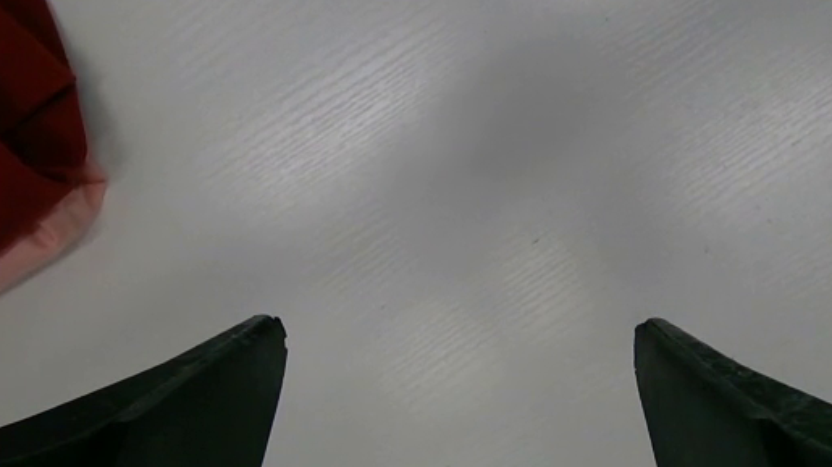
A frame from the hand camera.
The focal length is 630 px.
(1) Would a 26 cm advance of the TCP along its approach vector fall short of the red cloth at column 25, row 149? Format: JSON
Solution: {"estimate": false}
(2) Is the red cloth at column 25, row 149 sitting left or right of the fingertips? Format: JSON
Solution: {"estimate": "left"}
